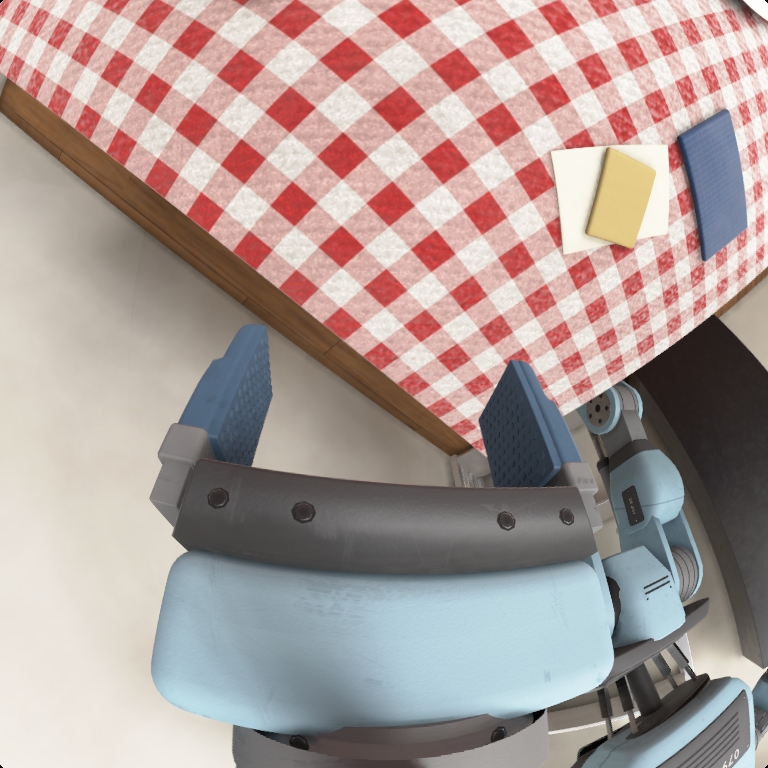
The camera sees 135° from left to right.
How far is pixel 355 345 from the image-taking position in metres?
0.294

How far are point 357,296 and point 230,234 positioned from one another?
115 millimetres

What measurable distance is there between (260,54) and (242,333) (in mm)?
198

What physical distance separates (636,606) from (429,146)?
0.665 meters

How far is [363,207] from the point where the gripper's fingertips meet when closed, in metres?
0.146

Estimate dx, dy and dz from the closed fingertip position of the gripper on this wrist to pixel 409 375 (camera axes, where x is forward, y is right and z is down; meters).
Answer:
(0.191, 0.024, -0.006)

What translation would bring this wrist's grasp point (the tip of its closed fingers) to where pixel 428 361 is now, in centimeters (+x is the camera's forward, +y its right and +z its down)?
(18.0, 4.2, -1.9)

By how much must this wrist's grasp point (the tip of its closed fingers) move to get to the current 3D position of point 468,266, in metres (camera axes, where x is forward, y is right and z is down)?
(0.113, 0.067, -0.092)

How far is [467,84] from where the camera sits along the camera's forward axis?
145mm

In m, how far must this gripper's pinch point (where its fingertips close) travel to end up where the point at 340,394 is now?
1.161

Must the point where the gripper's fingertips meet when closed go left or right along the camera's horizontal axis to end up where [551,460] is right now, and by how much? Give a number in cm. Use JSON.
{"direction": "right", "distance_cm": 5.0}

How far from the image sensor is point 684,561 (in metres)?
0.392

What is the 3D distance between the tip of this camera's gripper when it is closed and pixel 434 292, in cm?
15.4

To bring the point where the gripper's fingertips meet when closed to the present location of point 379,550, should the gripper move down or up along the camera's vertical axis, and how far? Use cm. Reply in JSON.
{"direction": "down", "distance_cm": 3.4}

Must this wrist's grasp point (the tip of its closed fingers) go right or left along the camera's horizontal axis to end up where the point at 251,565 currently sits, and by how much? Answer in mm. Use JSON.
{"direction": "left", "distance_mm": 25}

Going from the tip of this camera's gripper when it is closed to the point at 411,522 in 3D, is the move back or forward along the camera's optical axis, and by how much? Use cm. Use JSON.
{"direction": "back", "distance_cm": 7.0}

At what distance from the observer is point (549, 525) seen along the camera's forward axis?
2.52 inches

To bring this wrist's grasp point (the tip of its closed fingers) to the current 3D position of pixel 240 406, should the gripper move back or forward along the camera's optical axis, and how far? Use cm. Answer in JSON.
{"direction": "back", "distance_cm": 4.1}

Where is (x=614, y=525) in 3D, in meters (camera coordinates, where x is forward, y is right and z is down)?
(1.161, 1.081, 0.663)

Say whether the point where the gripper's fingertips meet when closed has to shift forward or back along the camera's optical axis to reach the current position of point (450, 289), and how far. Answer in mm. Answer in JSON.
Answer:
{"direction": "forward", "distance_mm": 127}
